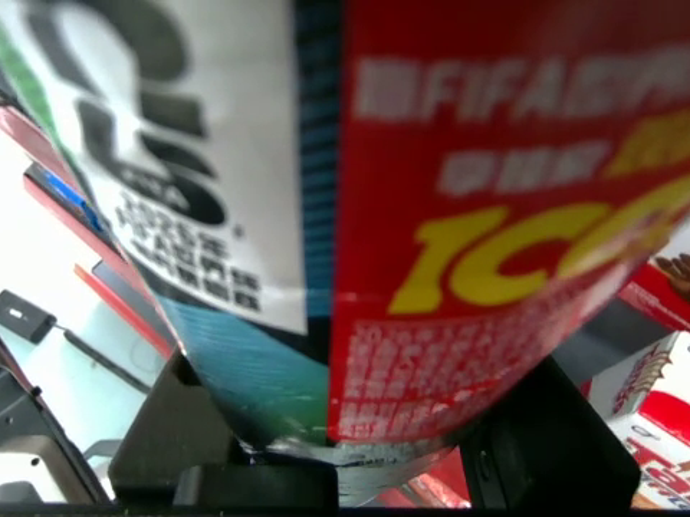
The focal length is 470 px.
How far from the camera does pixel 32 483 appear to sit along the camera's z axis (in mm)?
335

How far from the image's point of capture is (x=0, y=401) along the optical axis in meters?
0.363

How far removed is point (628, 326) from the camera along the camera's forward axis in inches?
11.64

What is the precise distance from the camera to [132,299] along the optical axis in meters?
1.150
